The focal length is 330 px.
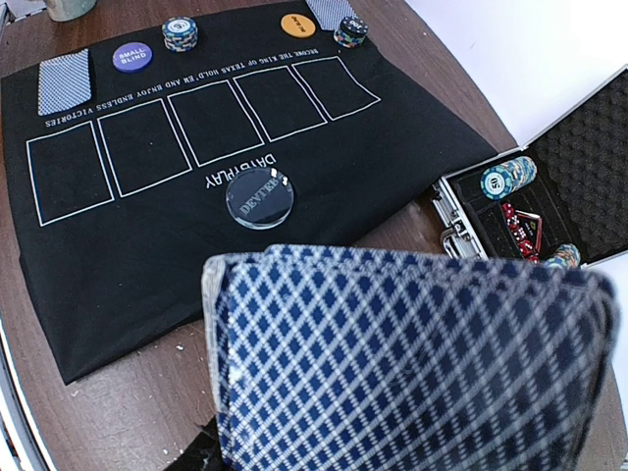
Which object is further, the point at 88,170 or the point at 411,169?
the point at 411,169

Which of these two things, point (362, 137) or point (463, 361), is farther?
point (362, 137)

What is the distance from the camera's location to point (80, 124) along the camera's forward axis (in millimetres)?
258

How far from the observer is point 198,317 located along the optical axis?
24.3 cm

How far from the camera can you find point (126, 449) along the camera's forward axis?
192mm

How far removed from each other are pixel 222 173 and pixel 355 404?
27.2cm

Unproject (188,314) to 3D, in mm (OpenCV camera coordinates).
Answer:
(-99, 62, 236)

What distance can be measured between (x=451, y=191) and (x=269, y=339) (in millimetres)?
309

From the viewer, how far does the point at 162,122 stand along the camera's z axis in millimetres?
292

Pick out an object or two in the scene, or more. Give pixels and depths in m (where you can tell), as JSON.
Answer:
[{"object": "dealer button", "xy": [260, 196], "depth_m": 0.290}, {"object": "beige mug", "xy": [69, 9]}, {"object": "purple small-blind button", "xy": [132, 58], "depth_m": 0.302}]

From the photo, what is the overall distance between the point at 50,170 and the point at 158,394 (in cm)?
21.8

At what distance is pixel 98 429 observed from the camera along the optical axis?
19.1cm

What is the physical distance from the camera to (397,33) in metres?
0.472

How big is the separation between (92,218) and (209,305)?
0.806 feet

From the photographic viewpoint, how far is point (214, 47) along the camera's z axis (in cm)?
34.5

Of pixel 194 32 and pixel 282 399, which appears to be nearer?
pixel 282 399

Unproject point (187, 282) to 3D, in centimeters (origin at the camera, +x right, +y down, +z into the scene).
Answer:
(-10.3, 3.9, 24.8)

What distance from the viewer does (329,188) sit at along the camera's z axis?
0.311 meters
